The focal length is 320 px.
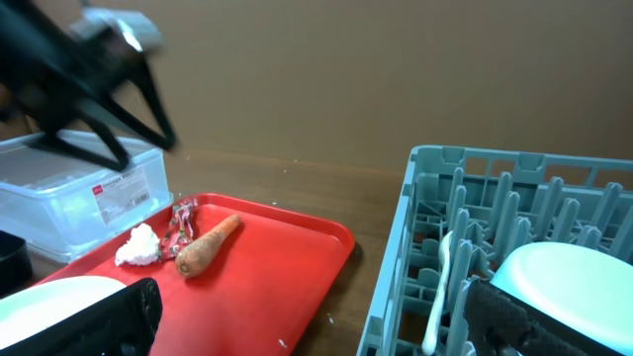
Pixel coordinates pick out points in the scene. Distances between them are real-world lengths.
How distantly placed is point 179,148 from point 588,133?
0.830 meters

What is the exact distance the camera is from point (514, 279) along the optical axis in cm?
23.0

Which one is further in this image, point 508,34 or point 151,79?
point 508,34

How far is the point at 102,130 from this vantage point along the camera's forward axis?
29.2cm

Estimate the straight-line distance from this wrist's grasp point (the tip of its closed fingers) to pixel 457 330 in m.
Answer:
0.202

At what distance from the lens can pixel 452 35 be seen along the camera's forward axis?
507 mm

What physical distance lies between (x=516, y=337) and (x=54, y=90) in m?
0.275

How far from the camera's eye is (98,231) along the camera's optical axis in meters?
0.423

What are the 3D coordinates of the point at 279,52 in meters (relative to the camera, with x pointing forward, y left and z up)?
(0.617, 0.066, 0.239)

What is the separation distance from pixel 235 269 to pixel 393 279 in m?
0.218

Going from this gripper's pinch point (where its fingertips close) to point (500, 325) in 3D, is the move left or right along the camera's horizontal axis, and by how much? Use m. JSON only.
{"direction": "right", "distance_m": 0.046}

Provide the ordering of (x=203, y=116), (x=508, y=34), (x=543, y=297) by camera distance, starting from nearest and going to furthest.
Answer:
1. (x=543, y=297)
2. (x=508, y=34)
3. (x=203, y=116)

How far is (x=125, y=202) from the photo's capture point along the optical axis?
1.466ft

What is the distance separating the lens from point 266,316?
1.049 feet

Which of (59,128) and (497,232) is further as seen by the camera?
(497,232)

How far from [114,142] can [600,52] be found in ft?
2.076

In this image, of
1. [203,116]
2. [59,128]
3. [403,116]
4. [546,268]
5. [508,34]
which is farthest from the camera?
[203,116]

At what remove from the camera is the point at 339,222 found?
471mm

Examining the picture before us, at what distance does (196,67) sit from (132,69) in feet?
1.638

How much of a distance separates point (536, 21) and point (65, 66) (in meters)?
0.571

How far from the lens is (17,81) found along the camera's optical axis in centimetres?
21.2

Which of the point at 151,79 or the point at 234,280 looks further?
the point at 234,280

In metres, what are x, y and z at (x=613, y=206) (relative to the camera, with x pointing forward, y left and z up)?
(0.357, -0.337, -0.033)

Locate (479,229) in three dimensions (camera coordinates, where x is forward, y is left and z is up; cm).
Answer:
(38.8, -20.2, -6.4)

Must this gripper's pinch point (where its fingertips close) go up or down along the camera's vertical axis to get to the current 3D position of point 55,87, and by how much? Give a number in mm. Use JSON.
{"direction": "up", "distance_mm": 94}

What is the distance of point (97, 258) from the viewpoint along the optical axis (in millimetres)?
404

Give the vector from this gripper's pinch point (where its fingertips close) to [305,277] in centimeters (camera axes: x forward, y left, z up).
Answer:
(27.4, 0.9, -8.0)
